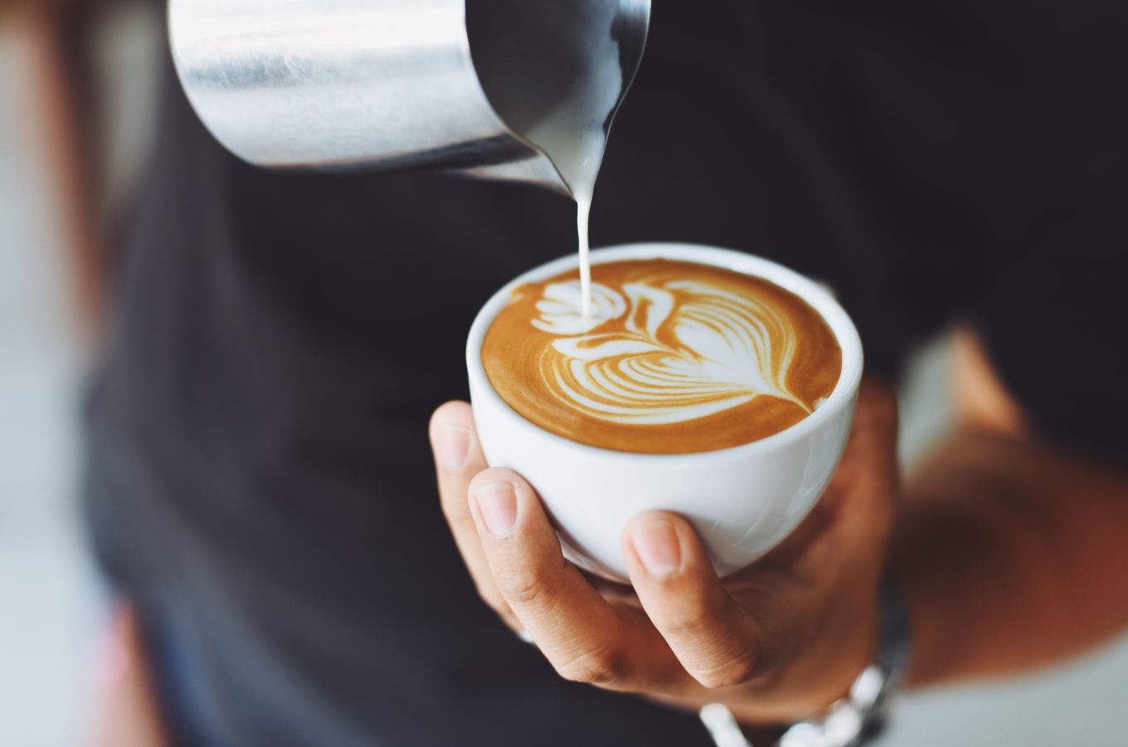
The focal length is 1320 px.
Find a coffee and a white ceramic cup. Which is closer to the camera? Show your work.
Coffee: at (661, 358), depth ≈ 36.5 cm
White ceramic cup: at (679, 480), depth ≈ 31.8 cm
Compare the depths: 31.8 < 36.5
Answer: white ceramic cup
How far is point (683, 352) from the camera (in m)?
0.369
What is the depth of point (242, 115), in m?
0.336
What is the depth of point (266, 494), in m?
0.502
